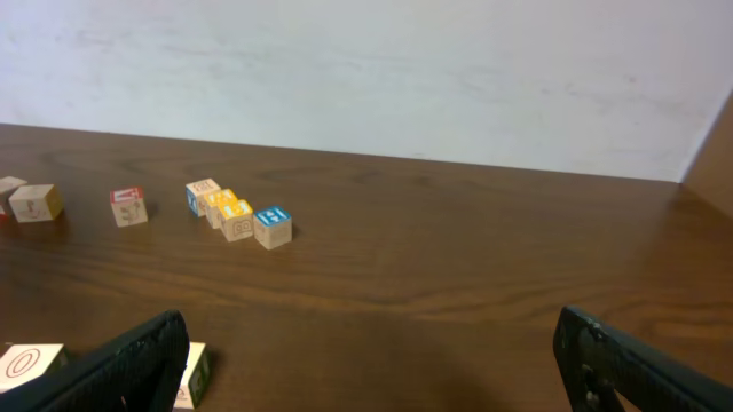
Is the pixel column number of the ball-marked block @ [204, 187] higher than that of the image's centre column?
a: no
b: yes
-> a
If air were blown at the ball-marked block @ [204, 187] from the photo's middle outward, which way would the ball-marked block @ [204, 187] be pushed, left or right?
a: left
b: right
-> a
